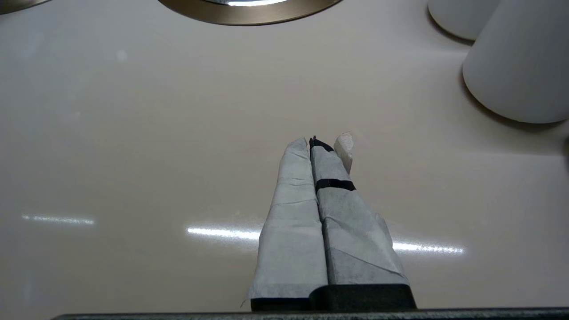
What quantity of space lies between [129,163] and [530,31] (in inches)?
10.20

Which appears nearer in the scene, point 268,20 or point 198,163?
point 198,163

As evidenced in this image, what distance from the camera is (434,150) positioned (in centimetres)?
19.2

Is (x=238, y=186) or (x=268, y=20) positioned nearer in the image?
(x=238, y=186)

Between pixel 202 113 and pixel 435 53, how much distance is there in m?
0.202

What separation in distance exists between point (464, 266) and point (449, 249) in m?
0.011

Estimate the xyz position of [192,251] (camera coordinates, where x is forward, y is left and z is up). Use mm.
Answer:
(164, 54, -52)

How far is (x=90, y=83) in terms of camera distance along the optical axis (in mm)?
243

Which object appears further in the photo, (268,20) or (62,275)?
(268,20)

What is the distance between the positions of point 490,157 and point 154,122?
0.784 feet

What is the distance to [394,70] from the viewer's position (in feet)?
0.768

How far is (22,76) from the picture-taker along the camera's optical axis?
0.826ft

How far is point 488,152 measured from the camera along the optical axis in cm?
19.0

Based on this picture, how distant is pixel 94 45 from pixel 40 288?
0.219 m

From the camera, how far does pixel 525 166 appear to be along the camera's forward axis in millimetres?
183

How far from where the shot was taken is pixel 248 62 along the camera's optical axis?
248 millimetres

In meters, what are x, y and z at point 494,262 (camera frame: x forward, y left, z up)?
(0.153, -0.113, -0.055)

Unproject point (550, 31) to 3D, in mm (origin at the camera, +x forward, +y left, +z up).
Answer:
(150, -140, 68)

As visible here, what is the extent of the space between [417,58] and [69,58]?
0.313 m

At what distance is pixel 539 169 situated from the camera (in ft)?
0.595

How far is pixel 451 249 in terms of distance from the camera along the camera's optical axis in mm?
158
